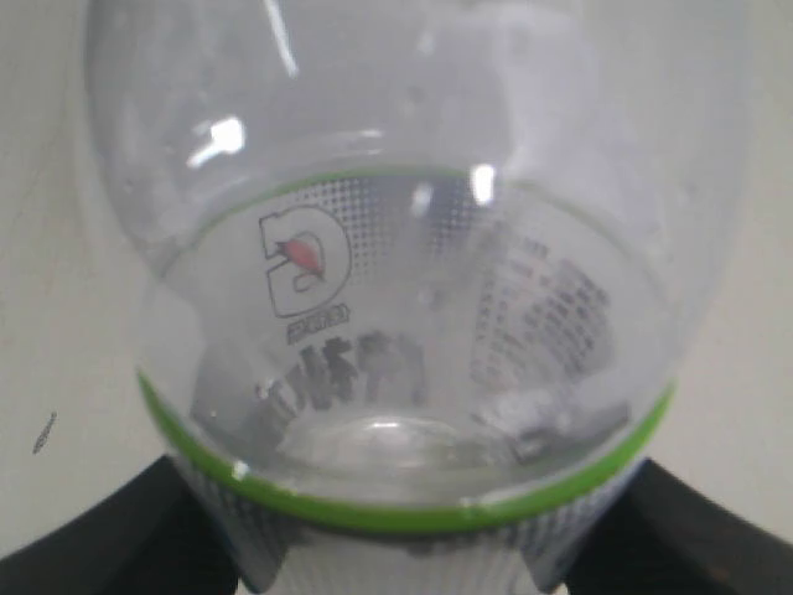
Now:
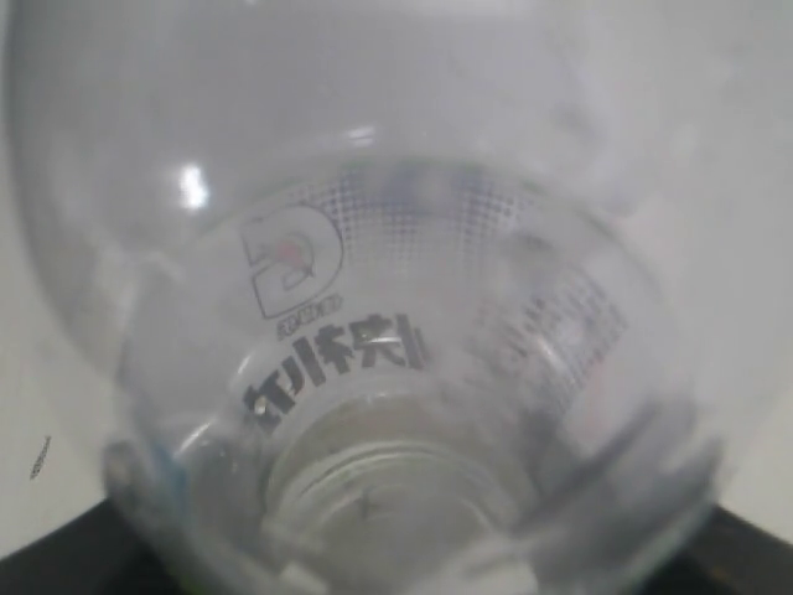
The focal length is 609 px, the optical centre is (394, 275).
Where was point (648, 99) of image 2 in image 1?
[667, 134]
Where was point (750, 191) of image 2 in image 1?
[759, 234]
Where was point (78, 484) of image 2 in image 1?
[76, 461]
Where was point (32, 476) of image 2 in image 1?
[36, 450]
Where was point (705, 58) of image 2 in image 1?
[725, 99]
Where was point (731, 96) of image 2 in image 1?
[748, 138]
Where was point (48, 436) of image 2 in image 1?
[50, 411]
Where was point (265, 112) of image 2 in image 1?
[291, 108]
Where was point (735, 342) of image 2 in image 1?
[735, 381]
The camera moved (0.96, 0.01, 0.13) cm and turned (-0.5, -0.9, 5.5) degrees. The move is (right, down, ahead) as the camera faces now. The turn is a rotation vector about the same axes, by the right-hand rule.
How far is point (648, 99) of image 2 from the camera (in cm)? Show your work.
Match in image 1: (667, 134)
Lens distortion: small
Corrected for the turn = (667, 134) rotated by (0.5, 0.9, -5.5) degrees = (664, 101)
Shift in x = 664 - 648 = 16 px
Pixels from centre = 664 - 394 = 270 px
Depth = (focal length · move right - pixels from centre · move ahead) / shift = (609 · 0.96 - 270 · 0.13) / 16 = (584.64 - 35.1) / 16 = 549.54 / 16 = 34.3 cm
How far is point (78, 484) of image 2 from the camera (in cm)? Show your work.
Match in image 1: (76, 461)
Lens distortion: small
Corrected for the turn = (76, 461) rotated by (0.5, 0.9, -5.5) degrees = (108, 483)
Shift in x = 108 - 78 = 30 px
Pixels from centre = 108 - 394 = -286 px
Depth = (focal length · move right - pixels from centre · move ahead) / shift = (609 · 0.96 - (-286) · 0.13) / 30 = (584.64 - (-37.18)) / 30 = 621.82 / 30 = 20.7 cm
